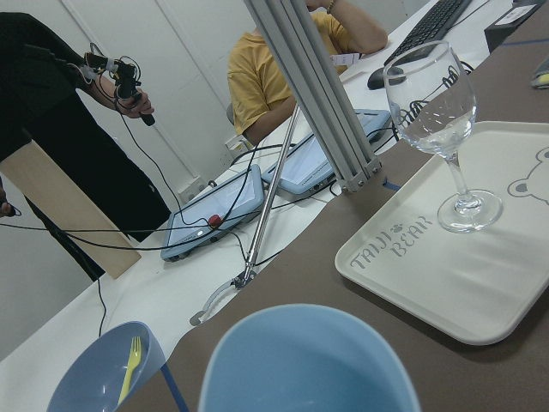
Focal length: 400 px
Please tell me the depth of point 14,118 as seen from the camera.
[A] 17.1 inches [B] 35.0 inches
B
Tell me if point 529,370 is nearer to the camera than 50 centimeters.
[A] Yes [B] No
A
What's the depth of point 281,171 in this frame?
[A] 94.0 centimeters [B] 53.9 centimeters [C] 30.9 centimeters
A
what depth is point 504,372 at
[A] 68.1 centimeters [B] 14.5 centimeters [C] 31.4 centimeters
C
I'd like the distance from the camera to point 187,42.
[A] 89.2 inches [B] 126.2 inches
A
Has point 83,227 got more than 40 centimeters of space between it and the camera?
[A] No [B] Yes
B
